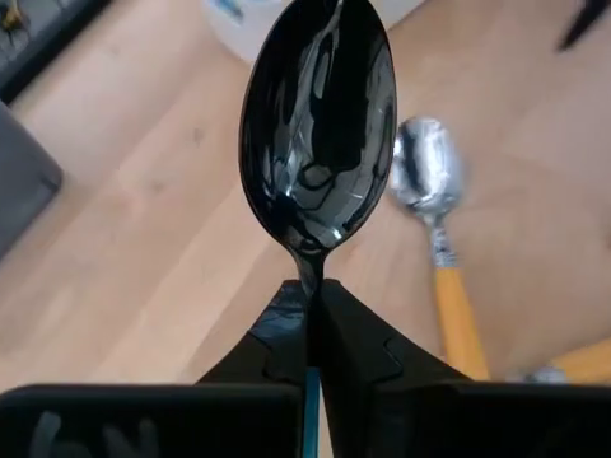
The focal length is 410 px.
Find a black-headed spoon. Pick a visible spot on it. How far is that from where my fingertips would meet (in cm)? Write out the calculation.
Where the fingertips would meet: pixel (302, 304), depth ≈ 11.0 cm
Black-headed spoon: pixel (318, 127), depth ≈ 9.5 cm
Ahead = object depth - fingertip depth = 9.5 - 11.0 = -1.5 cm
Right of the fingertips ≈ 0.3 cm
Down from the fingertips ≈ -4.3 cm
Total distance = √(ahead² + right² + down²) = √((-1.5)² + 0.3² + (-4.3)²) = 4.6 cm
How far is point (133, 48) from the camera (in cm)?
37.9
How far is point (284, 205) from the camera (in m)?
0.098
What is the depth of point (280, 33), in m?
0.092
